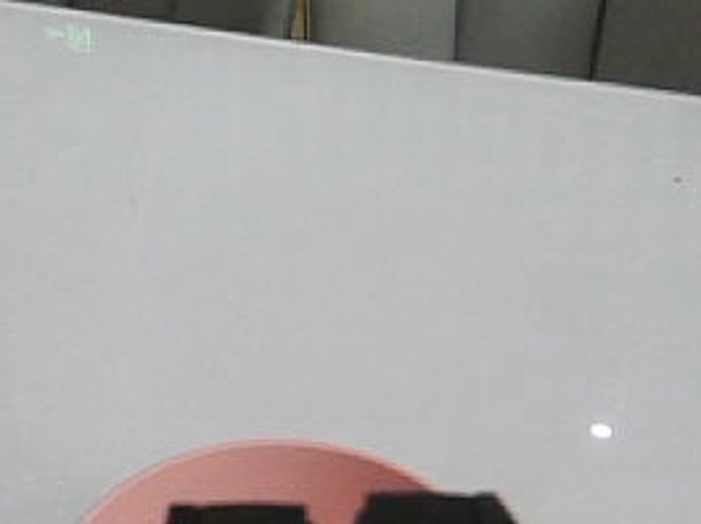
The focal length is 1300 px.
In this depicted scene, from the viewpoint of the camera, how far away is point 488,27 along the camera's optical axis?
1.156 meters

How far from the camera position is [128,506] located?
0.422 meters

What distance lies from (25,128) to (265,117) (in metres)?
0.147

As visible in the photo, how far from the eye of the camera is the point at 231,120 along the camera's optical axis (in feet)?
2.638

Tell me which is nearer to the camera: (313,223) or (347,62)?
(313,223)

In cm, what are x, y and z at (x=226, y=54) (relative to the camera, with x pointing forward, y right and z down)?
(89.6, -8.6, -14.4)

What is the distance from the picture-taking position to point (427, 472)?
525mm

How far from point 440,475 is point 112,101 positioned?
39.4 cm

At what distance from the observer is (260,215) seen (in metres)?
0.700

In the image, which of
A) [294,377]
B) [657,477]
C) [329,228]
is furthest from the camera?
[329,228]

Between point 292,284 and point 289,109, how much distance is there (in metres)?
0.208

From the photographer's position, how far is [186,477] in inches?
17.15

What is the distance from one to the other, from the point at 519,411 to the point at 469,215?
173mm

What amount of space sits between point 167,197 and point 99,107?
0.422 feet

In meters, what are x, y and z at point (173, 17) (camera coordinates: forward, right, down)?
(1.196, -0.164, -0.226)

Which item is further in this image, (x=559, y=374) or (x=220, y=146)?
(x=220, y=146)

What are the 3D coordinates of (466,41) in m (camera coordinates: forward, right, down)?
(1.159, 0.103, -0.196)

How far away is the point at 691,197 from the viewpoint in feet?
2.444

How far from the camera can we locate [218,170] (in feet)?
2.437

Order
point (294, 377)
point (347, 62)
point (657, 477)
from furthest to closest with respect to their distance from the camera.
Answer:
point (347, 62) > point (294, 377) > point (657, 477)

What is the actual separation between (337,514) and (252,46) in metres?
0.522

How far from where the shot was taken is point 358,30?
3.635 ft
